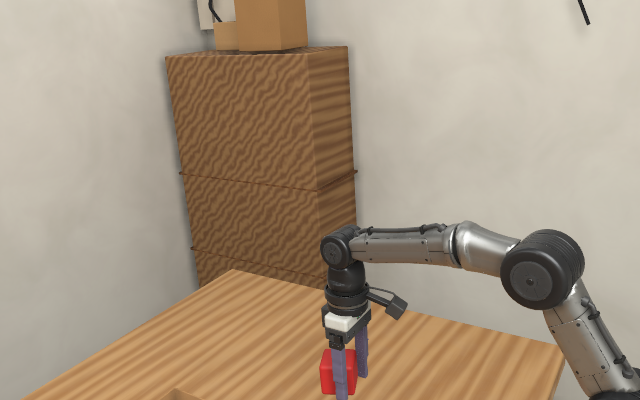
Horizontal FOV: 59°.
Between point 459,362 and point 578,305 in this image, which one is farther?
point 459,362

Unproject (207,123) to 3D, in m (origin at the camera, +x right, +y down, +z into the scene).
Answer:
(-0.508, -0.346, 2.568)

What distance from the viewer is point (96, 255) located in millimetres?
2426

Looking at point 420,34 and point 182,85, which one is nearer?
point 420,34

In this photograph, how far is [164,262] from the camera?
2762 mm

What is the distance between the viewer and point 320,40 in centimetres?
249.4

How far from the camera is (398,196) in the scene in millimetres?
2526

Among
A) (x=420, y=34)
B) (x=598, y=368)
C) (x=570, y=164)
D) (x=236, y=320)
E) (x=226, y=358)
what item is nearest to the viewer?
(x=598, y=368)

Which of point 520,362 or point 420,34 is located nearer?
point 520,362

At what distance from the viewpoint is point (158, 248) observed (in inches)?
107.04

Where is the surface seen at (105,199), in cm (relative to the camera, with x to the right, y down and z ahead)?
(-91.7, -0.2, 243.1)

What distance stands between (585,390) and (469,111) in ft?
5.62

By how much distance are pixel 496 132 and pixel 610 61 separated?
0.46 m

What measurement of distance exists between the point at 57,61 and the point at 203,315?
114.6 centimetres

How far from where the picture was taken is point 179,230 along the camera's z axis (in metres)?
2.82

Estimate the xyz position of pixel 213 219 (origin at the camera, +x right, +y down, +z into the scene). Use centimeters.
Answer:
(-51.4, 9.4, 274.1)

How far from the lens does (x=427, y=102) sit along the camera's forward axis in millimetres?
2319

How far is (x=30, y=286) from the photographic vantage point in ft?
7.17

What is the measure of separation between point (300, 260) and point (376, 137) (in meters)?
0.64

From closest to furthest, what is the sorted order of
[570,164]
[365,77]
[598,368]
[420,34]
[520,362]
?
[598,368], [520,362], [570,164], [420,34], [365,77]

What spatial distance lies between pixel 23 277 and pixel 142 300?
2.023 ft

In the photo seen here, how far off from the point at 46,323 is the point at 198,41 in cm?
145.6

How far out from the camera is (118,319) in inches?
100.99
